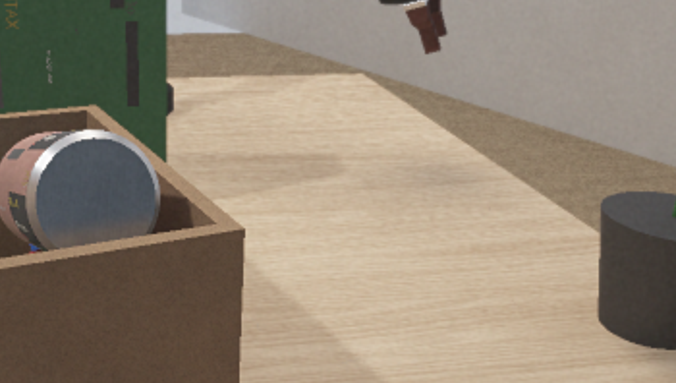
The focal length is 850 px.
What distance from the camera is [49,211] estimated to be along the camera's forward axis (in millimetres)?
426

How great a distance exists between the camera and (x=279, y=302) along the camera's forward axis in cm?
62.2

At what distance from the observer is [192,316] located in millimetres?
443

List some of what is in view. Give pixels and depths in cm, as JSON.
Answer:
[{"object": "box", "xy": [76, 37], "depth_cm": 70.1}, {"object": "can", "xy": [76, 190], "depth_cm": 43.3}]

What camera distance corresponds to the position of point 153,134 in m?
0.74

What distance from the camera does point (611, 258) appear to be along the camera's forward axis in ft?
1.99

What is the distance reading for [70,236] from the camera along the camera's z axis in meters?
0.43

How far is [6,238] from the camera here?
2.061ft
